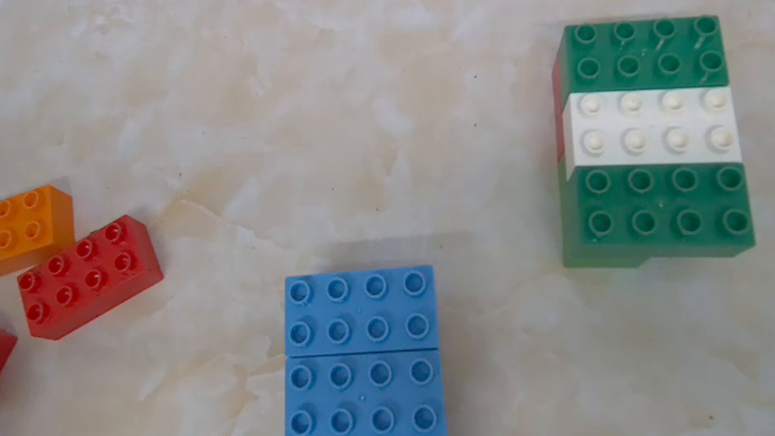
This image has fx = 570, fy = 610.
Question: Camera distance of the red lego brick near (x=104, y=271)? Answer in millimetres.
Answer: 281 millimetres

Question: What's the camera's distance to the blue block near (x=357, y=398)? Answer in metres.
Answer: 0.225 metres

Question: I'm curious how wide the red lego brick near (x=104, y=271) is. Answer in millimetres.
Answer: 34 millimetres

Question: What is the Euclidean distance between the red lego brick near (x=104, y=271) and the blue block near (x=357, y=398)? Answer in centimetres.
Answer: 14.4 centimetres

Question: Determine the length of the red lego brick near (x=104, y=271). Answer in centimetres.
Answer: 7.0 centimetres

